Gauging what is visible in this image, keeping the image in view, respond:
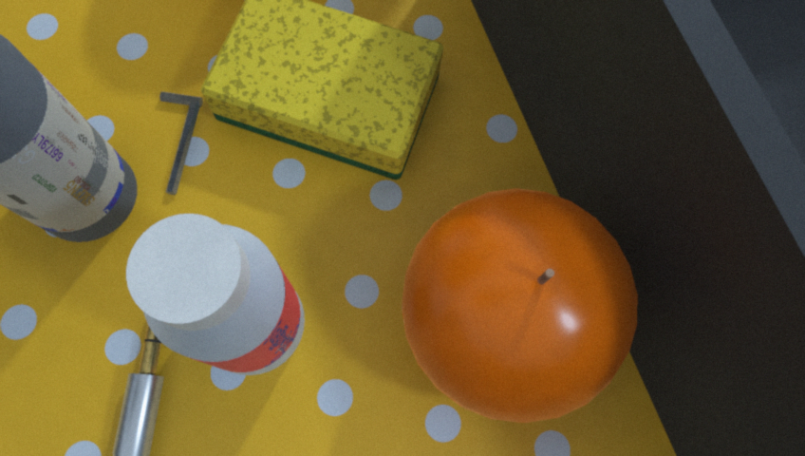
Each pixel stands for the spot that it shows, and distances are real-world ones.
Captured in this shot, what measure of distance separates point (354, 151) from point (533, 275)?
10.4 centimetres

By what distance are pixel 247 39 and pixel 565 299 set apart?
6.75 inches

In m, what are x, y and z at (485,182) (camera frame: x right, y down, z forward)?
(0.037, -0.020, 0.280)

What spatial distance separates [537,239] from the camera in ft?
0.64

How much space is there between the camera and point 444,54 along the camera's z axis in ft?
0.98

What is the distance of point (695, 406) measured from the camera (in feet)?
0.73

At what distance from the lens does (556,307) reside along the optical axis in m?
0.19

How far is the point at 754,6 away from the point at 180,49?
0.907ft

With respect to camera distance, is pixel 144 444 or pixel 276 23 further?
pixel 276 23

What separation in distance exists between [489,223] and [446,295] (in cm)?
2.7

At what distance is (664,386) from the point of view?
240 millimetres

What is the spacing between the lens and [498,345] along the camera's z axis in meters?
0.19

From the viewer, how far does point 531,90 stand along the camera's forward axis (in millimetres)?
272

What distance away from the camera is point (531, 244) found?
0.640ft

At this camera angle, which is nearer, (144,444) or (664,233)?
(664,233)

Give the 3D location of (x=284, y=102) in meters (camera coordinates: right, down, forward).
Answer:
(-0.048, -0.052, 0.259)

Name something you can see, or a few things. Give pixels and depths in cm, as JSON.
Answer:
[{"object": "hex key", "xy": [184, 136], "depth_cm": 27.7}, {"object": "plug", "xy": [140, 403], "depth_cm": 23.6}]

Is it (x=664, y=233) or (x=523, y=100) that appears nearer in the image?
(x=664, y=233)
